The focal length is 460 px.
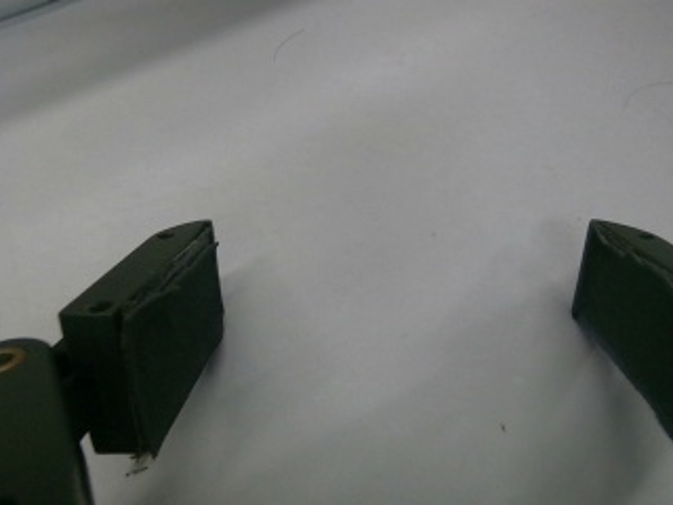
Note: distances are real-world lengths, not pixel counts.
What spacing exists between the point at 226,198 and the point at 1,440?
0.078m

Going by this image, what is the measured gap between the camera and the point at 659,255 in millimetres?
70

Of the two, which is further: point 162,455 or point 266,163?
point 266,163

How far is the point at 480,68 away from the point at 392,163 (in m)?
0.045

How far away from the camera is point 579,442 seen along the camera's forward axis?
91 millimetres

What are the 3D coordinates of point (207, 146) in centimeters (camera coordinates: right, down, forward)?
(-3.6, -2.9, 12.9)

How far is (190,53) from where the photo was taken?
145 millimetres

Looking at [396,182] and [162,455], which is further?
[396,182]

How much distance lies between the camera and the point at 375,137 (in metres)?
0.127

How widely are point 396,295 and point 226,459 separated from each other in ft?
0.165

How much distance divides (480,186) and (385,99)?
0.039m

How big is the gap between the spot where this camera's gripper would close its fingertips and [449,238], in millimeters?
12

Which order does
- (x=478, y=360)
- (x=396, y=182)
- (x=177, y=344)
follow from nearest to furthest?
(x=177, y=344) → (x=478, y=360) → (x=396, y=182)

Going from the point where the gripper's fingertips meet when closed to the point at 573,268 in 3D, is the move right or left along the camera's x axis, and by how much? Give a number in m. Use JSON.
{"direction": "right", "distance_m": 0.040}

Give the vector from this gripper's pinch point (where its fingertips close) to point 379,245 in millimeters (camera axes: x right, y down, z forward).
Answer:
(-7, -4, 3)

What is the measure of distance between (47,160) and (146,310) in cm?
8.7

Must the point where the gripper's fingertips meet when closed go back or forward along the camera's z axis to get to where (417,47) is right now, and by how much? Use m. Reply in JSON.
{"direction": "forward", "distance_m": 0.031}

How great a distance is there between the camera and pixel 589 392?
3.74 inches

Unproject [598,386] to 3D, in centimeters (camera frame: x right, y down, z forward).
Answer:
(5.7, 2.9, 9.5)

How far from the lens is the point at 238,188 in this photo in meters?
0.123

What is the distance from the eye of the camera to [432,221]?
11.5 cm

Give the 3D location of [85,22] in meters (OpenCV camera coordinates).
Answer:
(-0.081, -0.075, 0.154)

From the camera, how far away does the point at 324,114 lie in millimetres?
132

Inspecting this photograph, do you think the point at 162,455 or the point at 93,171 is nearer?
the point at 162,455

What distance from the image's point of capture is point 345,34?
0.477 ft

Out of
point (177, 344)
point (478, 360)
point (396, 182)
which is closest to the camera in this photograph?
point (177, 344)

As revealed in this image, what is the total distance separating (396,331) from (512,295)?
0.029 meters
